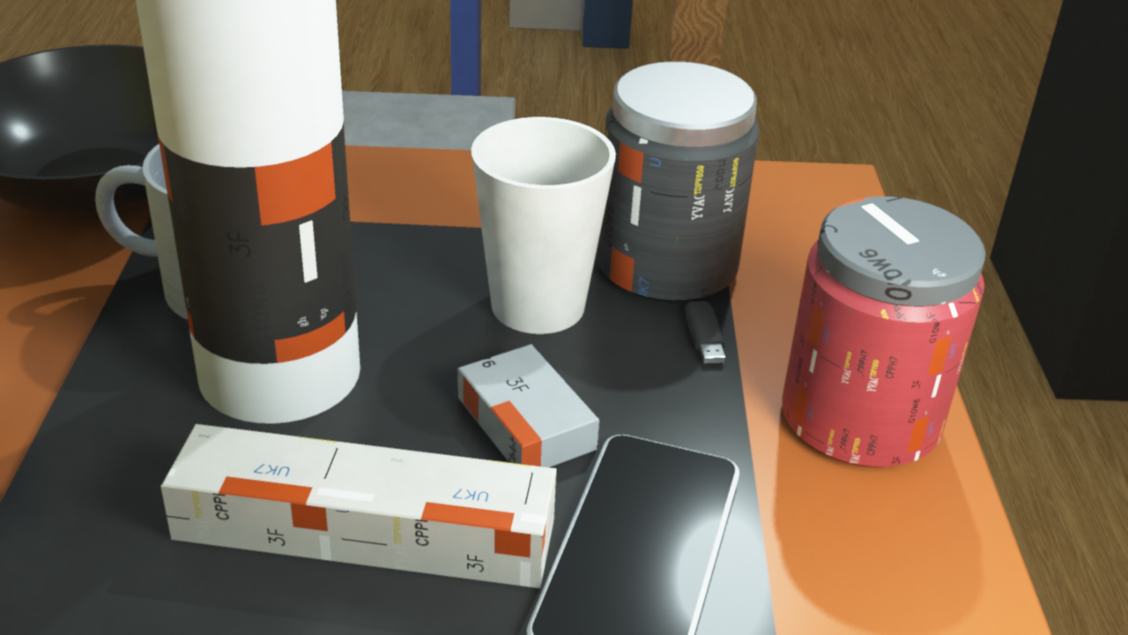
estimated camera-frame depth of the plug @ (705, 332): 75 cm.
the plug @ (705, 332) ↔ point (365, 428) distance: 20 cm.
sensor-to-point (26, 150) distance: 88 cm.
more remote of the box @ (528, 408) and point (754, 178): Point (754, 178).
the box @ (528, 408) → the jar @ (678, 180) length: 16 cm.
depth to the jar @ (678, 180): 73 cm.
